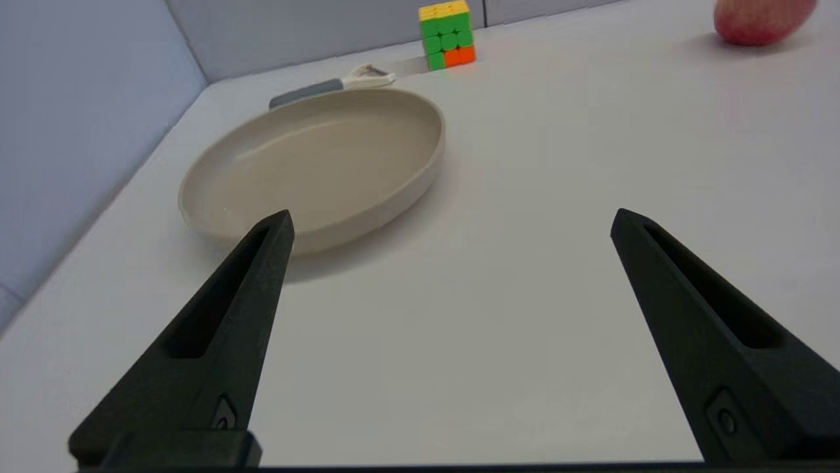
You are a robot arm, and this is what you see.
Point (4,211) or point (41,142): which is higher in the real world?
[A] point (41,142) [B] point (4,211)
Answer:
A
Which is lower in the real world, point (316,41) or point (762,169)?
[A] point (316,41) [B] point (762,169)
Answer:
B
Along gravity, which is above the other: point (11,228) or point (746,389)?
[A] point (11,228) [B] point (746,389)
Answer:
B
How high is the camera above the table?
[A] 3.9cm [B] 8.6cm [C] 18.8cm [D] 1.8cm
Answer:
C
